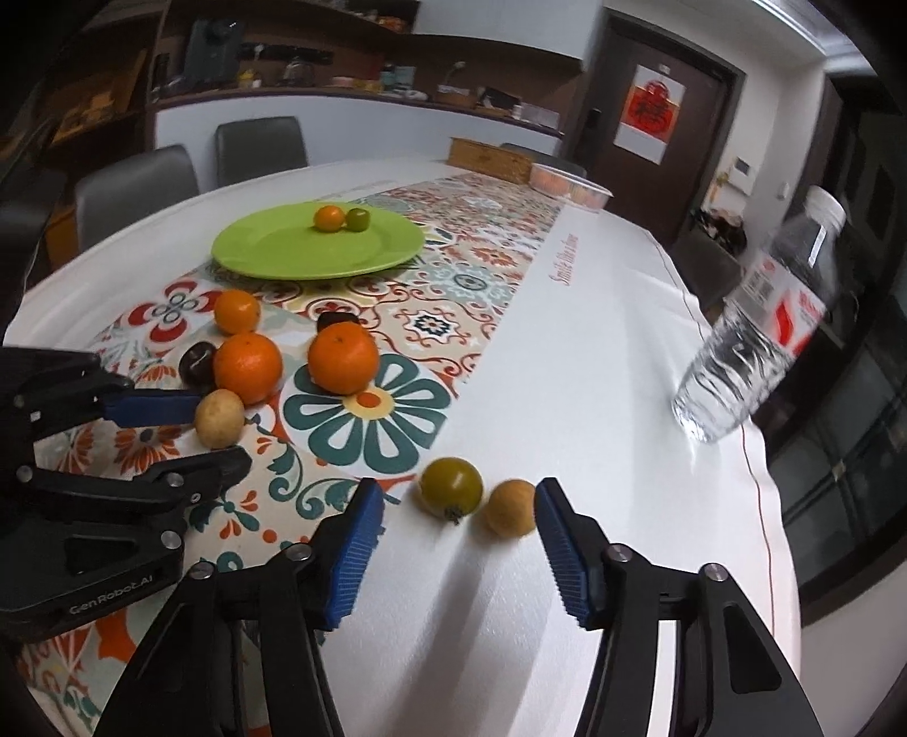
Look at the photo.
Question: Any idea how wide the yellow-green tomato at x=452, y=486 is?
Answer: 2.8 cm.

Question: What's the depth of the yellow-green tomato at x=452, y=486 in this frame?
Answer: 14.0 cm.

Question: Tell me the distance from the viewpoint to the tan-orange round fruit at x=512, y=508.
Answer: 13.9 cm.

